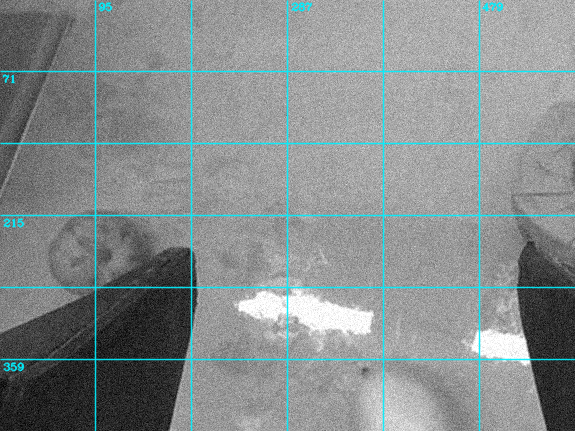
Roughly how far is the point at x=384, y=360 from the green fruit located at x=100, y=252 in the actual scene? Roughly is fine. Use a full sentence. Measured point to point, the point at x=384, y=360 and the green fruit located at x=100, y=252 are 0.24 meters apart.
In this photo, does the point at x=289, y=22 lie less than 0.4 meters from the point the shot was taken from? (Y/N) N
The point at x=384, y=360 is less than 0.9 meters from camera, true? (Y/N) Y
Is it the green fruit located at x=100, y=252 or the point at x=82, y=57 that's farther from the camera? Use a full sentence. As for the green fruit located at x=100, y=252 and the point at x=82, y=57, the farther away is the point at x=82, y=57.
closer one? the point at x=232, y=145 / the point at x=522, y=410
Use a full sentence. Of the point at x=232, y=145 and the point at x=522, y=410, the lower depth value goes to the point at x=522, y=410.
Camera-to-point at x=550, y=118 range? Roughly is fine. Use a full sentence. The distance between the lens and the point at x=550, y=118 is 0.39 meters.
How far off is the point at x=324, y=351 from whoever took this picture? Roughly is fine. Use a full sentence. The point at x=324, y=351 appears at a camera distance of 0.51 meters.
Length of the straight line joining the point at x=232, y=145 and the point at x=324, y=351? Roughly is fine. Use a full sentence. The point at x=232, y=145 and the point at x=324, y=351 are 0.21 meters apart.
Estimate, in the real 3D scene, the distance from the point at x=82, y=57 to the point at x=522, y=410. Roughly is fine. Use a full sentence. The distance separating the point at x=82, y=57 and the point at x=522, y=410 is roughly 0.56 meters.
